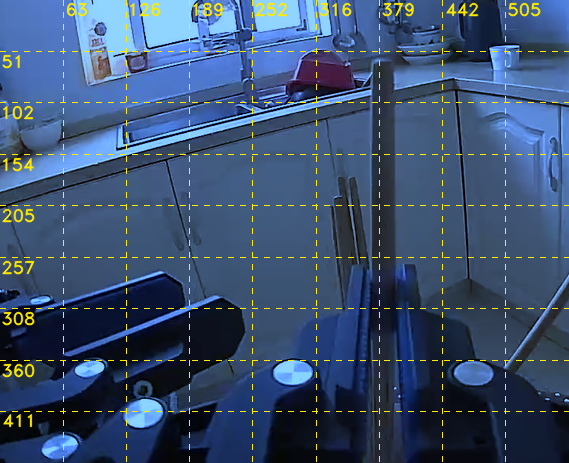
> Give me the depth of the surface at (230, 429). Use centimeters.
7 cm
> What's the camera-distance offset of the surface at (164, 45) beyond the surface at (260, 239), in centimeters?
28 cm
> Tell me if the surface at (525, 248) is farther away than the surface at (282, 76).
no
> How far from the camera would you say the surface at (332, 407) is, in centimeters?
8 cm
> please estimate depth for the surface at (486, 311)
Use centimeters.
156 cm
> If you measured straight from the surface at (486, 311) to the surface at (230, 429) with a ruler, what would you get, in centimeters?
166 cm
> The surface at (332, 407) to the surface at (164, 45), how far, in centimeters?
169 cm
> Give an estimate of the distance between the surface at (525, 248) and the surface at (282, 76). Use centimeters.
103 cm
